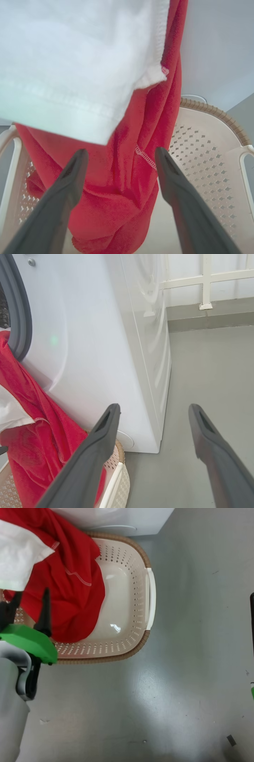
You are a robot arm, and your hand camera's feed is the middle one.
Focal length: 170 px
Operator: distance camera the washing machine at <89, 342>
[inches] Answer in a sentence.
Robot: The depth of the washing machine at <89, 342> is 10.2 inches.
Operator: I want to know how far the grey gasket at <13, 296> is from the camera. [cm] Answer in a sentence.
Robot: The grey gasket at <13, 296> sits 25.4 centimeters from the camera.
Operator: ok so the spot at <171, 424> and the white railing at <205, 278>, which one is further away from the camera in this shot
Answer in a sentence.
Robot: Of the spot at <171, 424> and the white railing at <205, 278>, the one sitting further away is the white railing at <205, 278>.
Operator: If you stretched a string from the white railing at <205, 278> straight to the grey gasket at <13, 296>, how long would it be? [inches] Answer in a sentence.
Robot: The real-world distance between the white railing at <205, 278> and the grey gasket at <13, 296> is approximately 36.1 inches.
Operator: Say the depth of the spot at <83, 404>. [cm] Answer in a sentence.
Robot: The range from the camera to the spot at <83, 404> is 34.2 centimeters.
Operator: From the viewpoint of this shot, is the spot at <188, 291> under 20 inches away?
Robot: no
